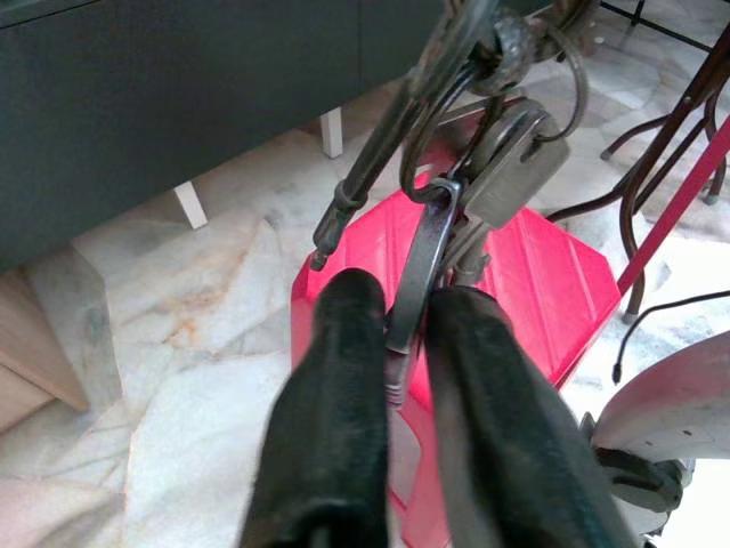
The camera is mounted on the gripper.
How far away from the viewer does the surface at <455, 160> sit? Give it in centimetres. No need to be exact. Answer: Its depth is about 10 cm.
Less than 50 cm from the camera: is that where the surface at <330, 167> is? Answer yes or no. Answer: no
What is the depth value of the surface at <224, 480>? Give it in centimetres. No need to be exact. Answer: Somewhere near 76 cm.
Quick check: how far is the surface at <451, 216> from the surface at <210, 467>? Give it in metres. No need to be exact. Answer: roughly 0.81 m
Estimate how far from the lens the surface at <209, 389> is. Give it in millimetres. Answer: Around 854 mm.
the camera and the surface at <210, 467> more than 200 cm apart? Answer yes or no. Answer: no
